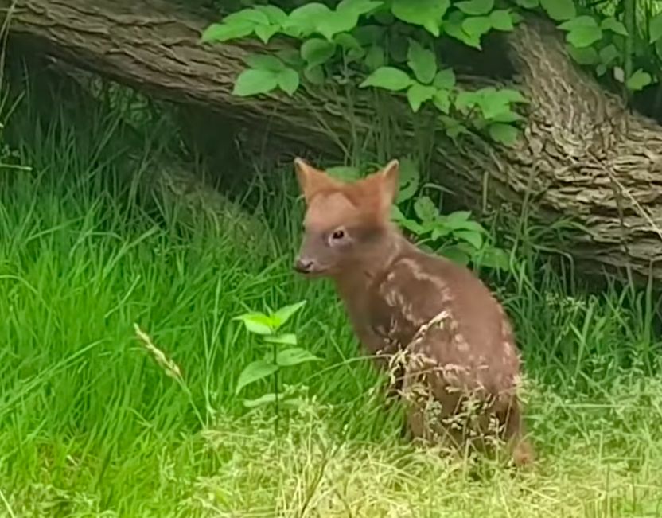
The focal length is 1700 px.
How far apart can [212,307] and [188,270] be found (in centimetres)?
27

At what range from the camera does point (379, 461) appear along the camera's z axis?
4.34m

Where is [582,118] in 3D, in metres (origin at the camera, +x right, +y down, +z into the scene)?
(0.80, -0.44, 5.41)

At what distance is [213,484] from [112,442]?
0.37 meters

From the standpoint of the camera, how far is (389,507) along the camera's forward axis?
4051mm

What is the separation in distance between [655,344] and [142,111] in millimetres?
2137

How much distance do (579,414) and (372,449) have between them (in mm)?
651

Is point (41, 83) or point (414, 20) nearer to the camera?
point (414, 20)

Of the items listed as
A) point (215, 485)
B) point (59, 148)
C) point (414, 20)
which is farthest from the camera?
point (59, 148)

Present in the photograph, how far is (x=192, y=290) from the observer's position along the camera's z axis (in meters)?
5.32

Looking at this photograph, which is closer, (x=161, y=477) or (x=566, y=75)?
(x=161, y=477)

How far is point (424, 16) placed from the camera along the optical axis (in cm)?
504

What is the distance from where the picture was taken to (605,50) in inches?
218

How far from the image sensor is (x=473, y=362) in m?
4.54

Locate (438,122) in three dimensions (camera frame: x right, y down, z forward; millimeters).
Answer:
(348, -439, 5496)

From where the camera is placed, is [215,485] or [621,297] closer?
[215,485]

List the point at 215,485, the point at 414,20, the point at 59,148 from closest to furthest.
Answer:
the point at 215,485 → the point at 414,20 → the point at 59,148

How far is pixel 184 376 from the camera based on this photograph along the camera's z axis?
15.7 ft

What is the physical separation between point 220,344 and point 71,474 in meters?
0.85

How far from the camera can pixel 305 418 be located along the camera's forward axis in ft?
14.4

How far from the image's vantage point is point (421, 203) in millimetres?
5324

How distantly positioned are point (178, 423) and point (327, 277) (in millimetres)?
707

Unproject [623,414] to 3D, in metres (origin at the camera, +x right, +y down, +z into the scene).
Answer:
(0.80, 0.42, 4.65)
